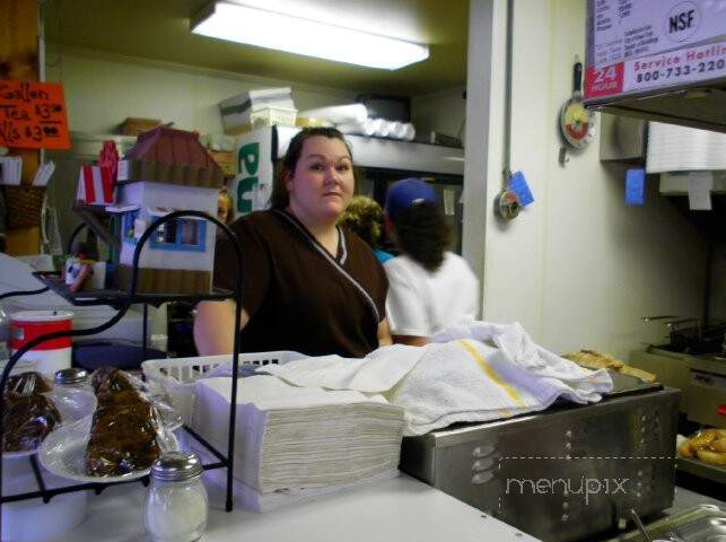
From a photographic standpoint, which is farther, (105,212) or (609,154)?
(609,154)

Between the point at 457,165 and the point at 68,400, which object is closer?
the point at 68,400

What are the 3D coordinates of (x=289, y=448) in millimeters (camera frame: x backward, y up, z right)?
(-817, -231, -95)

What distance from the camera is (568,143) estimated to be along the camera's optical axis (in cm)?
256

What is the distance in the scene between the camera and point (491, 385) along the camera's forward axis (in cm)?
101

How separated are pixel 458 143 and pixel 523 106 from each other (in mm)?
1884

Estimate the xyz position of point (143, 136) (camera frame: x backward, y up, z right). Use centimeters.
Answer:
(-84, 18, -29)

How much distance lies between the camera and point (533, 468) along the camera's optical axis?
100 centimetres

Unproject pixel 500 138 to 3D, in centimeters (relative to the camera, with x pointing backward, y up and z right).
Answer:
(-237, 50, 52)

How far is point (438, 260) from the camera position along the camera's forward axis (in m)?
2.00

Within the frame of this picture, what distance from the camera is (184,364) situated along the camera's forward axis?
1160 mm

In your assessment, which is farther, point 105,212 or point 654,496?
point 654,496

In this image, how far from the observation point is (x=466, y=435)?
3.04 feet

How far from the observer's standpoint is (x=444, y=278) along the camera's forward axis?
78.7 inches

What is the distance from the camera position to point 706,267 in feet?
10.8

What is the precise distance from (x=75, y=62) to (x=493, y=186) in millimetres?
3025

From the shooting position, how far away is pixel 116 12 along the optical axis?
328 centimetres

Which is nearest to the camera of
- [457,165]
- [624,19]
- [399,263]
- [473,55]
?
[624,19]

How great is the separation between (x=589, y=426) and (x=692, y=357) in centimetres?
186

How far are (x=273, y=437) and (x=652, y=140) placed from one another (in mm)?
2308

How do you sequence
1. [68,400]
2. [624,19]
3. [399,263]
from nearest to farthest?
[624,19], [68,400], [399,263]

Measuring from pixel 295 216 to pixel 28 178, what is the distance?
51.4 inches

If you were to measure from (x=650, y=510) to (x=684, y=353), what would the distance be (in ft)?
5.78
